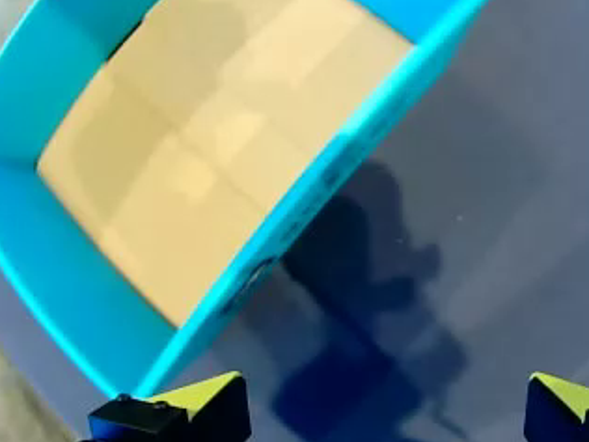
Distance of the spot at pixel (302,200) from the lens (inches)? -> 9.0 inches
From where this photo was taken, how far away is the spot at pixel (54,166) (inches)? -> 15.4 inches
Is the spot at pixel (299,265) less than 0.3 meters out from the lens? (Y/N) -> N
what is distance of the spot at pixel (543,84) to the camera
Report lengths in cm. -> 32.4 centimeters
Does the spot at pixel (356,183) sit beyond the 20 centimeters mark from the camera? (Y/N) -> Y
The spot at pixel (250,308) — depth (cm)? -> 36.3 centimeters
